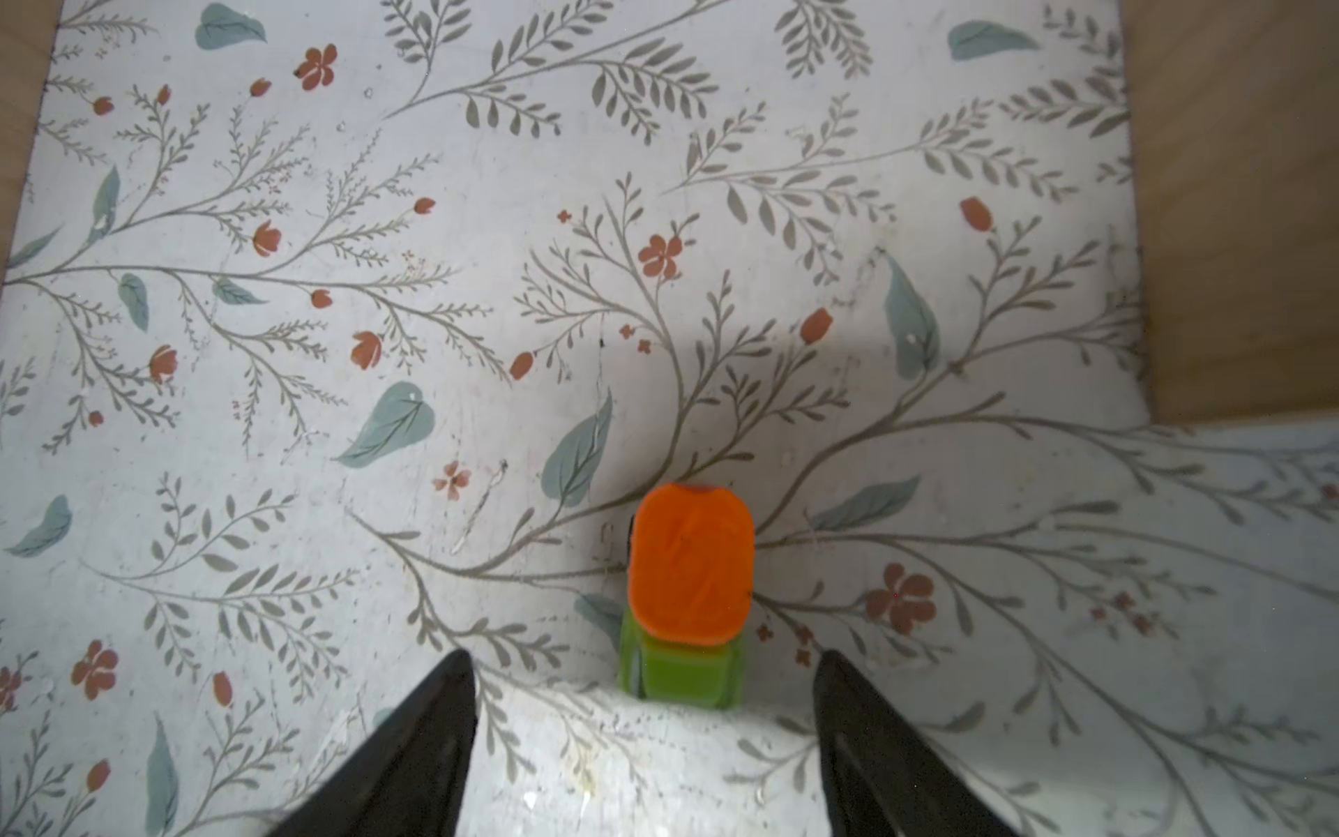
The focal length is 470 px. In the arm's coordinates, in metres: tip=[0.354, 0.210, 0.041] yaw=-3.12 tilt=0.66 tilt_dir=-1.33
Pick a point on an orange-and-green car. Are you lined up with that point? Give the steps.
Orange-and-green car: pixel (689, 586)
Going straight down, the gripper lands at: (640, 674)
Error right in the picture ≈ 0.010 m
Error up in the picture ≈ 0.017 m
Picture right, in the arm's axes = (cos(yaw), sin(yaw)) = (cos(-3.12), sin(-3.12)) = (-1.000, -0.022)
Picture up, in the arm's axes = (-sin(yaw), cos(yaw)) = (0.022, -1.000)
Move = error right × picture right + error up × picture up = 0.010 × (-1.000, -0.022) + 0.017 × (0.022, -1.000) = (-0.010, -0.017) m
Target = tip + move = (0.354, 0.210) + (-0.010, -0.017) = (0.344, 0.193) m
Distance to move = √((-0.010)² + (-0.017)²) = 0.01972 m
Lined up (within 0.02 m)? 0.01972 < 0.02, so yes
